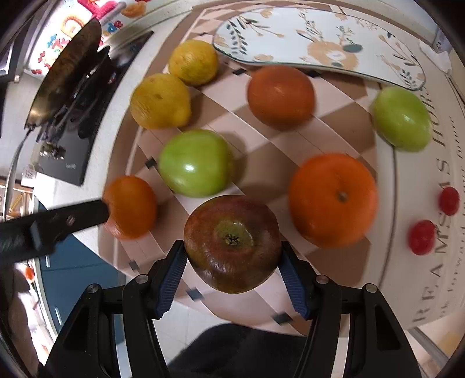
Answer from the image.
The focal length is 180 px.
Q1. From this photo, how wide is the brown fruit at (231, 234)? Round it. Answer in a sentence.
A1. I'd say 0.06 m.

Q2. What distance is the brown fruit at (231, 234) from the camera at? Round it. Answer in a sentence.
A2. That's 0.09 m.

